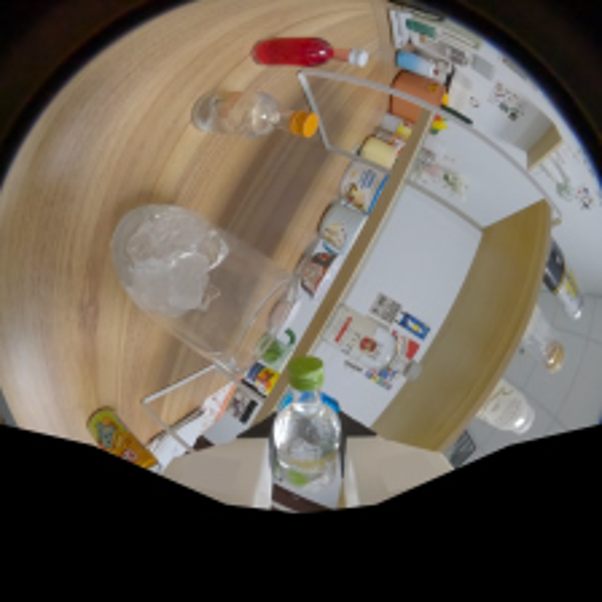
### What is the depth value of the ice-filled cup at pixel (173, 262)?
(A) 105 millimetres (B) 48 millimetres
(A) 105 millimetres

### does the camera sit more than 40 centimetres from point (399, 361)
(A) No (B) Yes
(A) No

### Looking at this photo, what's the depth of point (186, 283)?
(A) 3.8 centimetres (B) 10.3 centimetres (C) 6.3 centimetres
(B) 10.3 centimetres

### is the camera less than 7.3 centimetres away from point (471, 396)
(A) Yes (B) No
(B) No

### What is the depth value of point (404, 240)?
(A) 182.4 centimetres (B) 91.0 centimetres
(A) 182.4 centimetres

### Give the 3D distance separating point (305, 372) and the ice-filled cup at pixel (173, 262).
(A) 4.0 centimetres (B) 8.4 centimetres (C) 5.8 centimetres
(B) 8.4 centimetres

